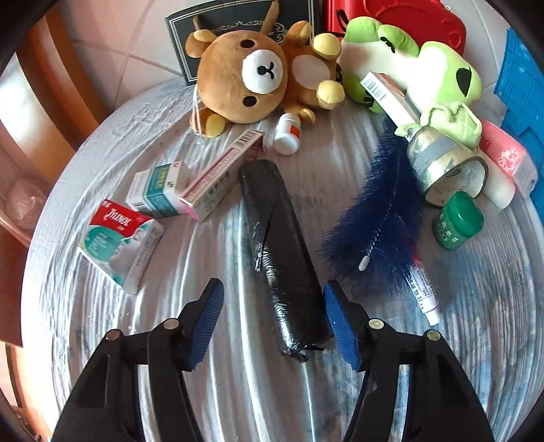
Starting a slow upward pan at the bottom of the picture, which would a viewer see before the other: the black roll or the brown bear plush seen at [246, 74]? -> The black roll.
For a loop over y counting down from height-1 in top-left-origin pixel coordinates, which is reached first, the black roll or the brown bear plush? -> The black roll.
